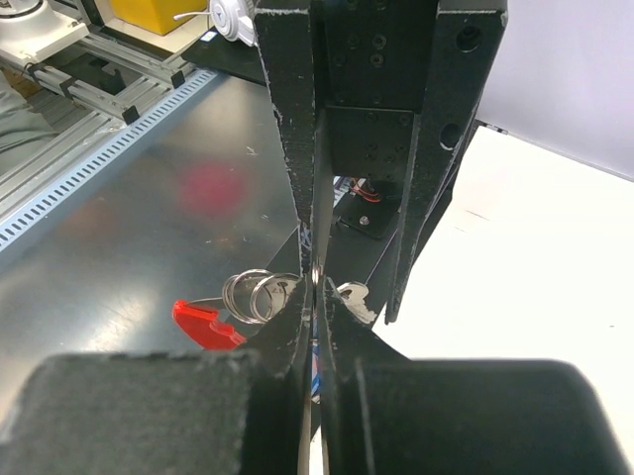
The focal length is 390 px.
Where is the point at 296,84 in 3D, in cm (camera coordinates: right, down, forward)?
(-0.8, -5.8, 14.2)

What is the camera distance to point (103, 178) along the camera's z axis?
2.003 feet

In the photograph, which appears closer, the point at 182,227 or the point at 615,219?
the point at 182,227

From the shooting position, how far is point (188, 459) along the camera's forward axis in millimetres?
29

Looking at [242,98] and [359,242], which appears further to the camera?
[242,98]

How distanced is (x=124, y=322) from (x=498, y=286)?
0.496m

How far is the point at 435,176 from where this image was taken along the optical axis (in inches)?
5.84

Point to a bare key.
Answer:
(355, 297)

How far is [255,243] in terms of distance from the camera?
55.0 centimetres

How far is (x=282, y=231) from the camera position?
0.565 meters

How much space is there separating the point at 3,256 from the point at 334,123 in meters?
0.568

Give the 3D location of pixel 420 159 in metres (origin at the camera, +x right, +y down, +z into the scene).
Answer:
(0.039, -0.032, 0.147)

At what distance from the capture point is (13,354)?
45.6 centimetres

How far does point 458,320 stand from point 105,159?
1.952ft

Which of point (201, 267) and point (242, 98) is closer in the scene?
point (201, 267)

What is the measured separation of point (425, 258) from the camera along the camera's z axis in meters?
0.552

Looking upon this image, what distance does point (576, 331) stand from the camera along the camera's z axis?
1.633 ft

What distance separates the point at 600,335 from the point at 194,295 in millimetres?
529
